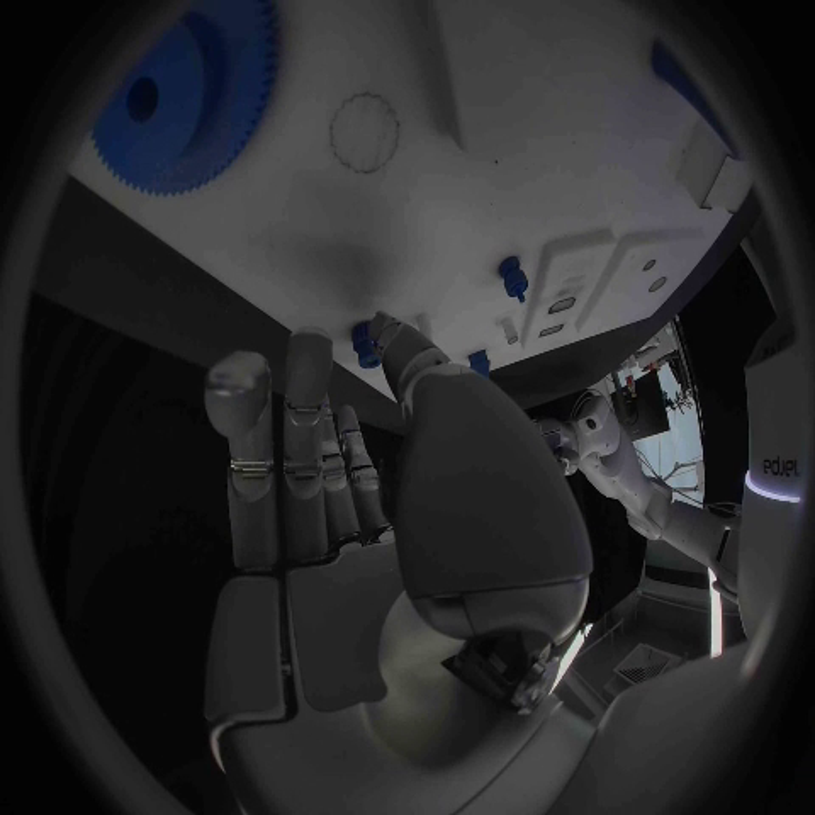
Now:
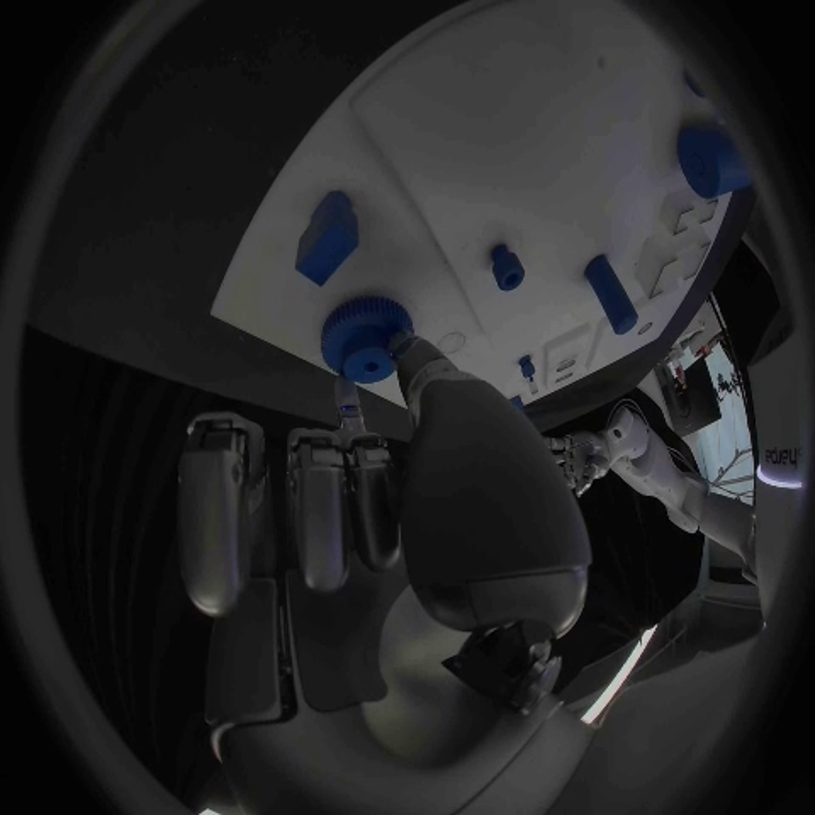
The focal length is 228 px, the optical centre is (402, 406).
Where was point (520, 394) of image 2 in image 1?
[485, 349]
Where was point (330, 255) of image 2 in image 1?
moved
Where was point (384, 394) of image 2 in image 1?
[246, 291]
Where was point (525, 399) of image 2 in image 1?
[489, 362]
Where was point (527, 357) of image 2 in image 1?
[514, 260]
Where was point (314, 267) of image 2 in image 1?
moved
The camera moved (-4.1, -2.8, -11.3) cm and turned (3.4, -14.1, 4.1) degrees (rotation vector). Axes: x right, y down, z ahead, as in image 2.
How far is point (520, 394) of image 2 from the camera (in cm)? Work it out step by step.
In image 1: (485, 349)
Lens distortion: too large to triangulate
Depth ≈ 30.9 cm
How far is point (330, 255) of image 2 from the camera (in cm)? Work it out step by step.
In image 1: it moved, so can't triangulate
Depth ≈ 6.9 cm
